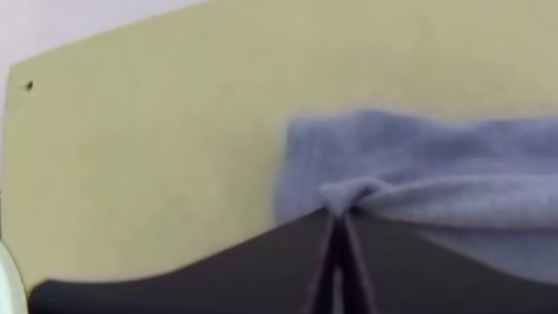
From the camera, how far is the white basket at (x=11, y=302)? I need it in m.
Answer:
Approx. 0.221 m.
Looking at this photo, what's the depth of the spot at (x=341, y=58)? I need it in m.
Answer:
Approx. 0.277 m.
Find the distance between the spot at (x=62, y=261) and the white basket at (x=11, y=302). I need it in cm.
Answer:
Approx. 4.3 cm.
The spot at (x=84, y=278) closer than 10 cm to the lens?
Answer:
No.
